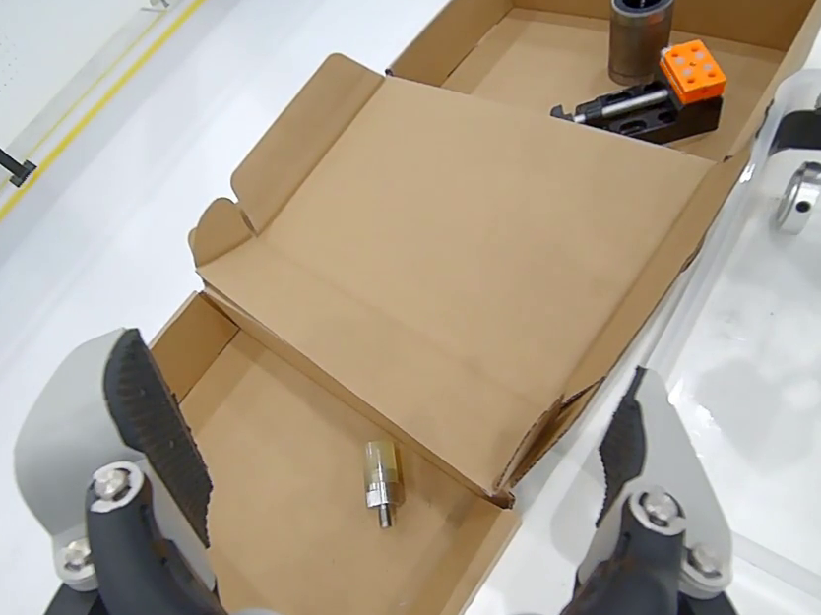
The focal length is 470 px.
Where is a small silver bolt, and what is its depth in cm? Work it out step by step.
Pixel: (381, 480)
Endpoints: (380, 441), (385, 529)
Size in the image = √((385 − 380)² + (529 − 441)²) = 88 px
Physical size ≈ 6.1 cm
Depth = focal length × physical size ÷ size in the image = 470 × 6.1 ÷ 88 = 32.6 cm
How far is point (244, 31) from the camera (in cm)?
207.6
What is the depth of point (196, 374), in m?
0.45
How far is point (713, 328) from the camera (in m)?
0.32
